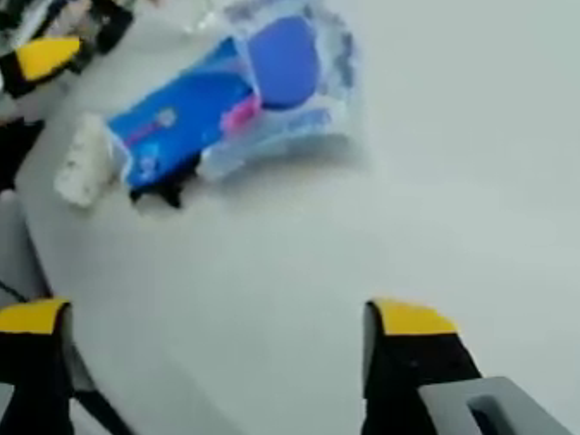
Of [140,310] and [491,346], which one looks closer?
[491,346]

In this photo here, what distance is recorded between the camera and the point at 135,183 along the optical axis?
0.27 metres

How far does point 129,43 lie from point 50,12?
0.19 m

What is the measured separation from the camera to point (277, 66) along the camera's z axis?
26.9 cm

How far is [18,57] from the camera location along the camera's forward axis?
18.7 centimetres

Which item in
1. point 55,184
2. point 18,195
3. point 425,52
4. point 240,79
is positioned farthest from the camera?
point 18,195

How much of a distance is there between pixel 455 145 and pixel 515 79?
6.0 cm

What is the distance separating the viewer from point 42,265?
36.1 centimetres

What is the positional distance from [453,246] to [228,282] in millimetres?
138

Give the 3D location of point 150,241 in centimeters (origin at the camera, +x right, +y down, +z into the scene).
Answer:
(-11.2, 2.2, 28.3)

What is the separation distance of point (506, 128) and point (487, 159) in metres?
0.02

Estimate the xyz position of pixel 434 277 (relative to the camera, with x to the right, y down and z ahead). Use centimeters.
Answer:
(7.3, 3.2, 17.3)

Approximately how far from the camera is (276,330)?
203mm

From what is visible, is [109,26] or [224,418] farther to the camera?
[109,26]

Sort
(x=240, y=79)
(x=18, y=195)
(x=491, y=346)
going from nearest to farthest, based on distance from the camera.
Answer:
(x=491, y=346) < (x=240, y=79) < (x=18, y=195)

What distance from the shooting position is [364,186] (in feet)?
0.69

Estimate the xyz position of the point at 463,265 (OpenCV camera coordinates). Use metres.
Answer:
(0.087, 0.027, 0.167)

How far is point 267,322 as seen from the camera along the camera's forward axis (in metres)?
0.21

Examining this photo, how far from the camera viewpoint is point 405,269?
0.18 meters

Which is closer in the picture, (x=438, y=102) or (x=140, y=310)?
(x=438, y=102)

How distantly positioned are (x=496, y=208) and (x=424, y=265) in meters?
0.05

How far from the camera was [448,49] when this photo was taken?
0.696 ft
